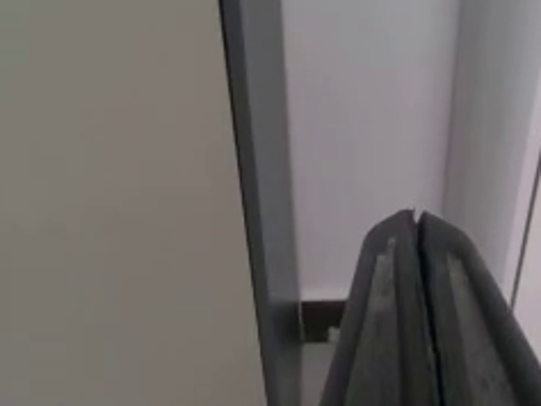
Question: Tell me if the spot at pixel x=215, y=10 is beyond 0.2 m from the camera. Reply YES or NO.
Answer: YES

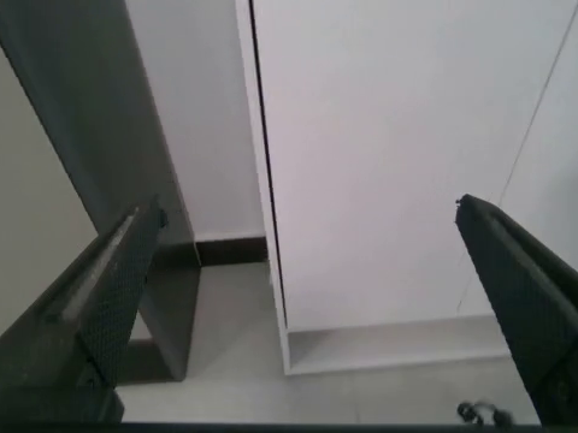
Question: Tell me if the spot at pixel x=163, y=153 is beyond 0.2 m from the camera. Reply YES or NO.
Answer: YES

